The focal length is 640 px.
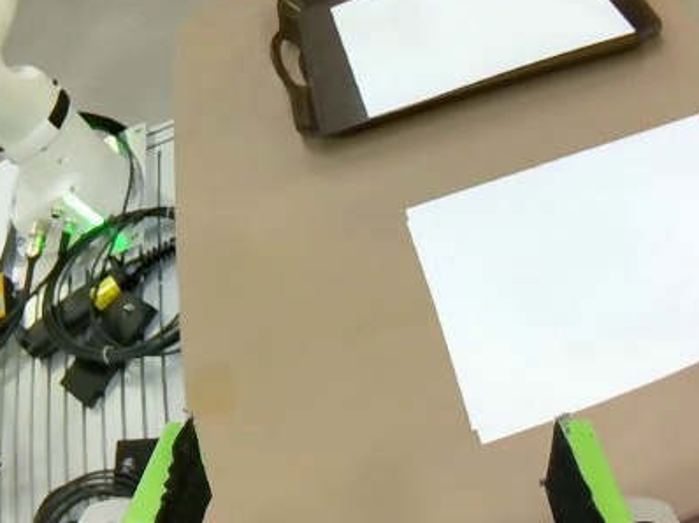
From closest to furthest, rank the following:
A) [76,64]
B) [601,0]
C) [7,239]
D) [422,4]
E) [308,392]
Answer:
[308,392], [601,0], [422,4], [7,239], [76,64]

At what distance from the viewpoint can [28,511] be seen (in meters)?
0.669

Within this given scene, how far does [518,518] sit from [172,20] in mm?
2502

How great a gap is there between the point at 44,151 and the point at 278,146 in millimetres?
327

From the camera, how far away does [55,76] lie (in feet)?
8.280

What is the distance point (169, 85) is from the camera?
2202 mm

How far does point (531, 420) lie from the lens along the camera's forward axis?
17.21 inches

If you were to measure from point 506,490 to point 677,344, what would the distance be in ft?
0.550

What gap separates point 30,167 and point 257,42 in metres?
0.337

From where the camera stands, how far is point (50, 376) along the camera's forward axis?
0.759 m

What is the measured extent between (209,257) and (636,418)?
0.404 m

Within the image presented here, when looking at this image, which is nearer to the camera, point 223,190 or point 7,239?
point 223,190

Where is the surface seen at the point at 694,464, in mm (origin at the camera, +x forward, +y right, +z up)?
(383, 240, -144)

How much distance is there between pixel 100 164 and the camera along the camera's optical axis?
81.4 cm

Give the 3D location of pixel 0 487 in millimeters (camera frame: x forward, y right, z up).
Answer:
(698, -452, -293)

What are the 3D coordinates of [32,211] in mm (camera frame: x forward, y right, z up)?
(800, -439, 67)

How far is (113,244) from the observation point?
819 millimetres

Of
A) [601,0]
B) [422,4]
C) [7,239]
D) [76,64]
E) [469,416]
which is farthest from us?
[76,64]

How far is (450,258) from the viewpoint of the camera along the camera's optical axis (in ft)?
1.716

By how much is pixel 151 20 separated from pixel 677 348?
2581 millimetres

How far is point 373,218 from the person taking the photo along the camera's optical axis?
0.566 meters

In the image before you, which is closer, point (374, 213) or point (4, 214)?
point (374, 213)
